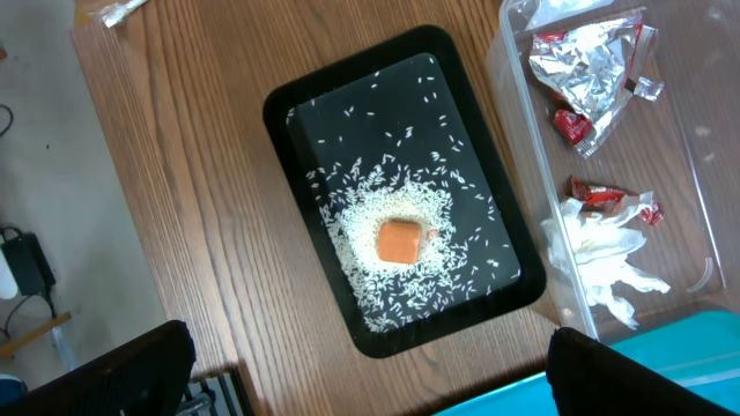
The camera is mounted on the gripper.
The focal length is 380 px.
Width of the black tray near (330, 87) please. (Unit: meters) 0.200 meters
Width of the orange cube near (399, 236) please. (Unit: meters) 0.039 meters
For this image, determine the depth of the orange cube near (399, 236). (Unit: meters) 0.355 meters
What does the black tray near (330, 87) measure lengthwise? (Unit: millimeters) 291 millimeters
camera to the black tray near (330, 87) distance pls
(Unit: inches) 14.9 inches
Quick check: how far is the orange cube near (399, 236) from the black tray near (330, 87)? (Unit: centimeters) 16.5 centimeters
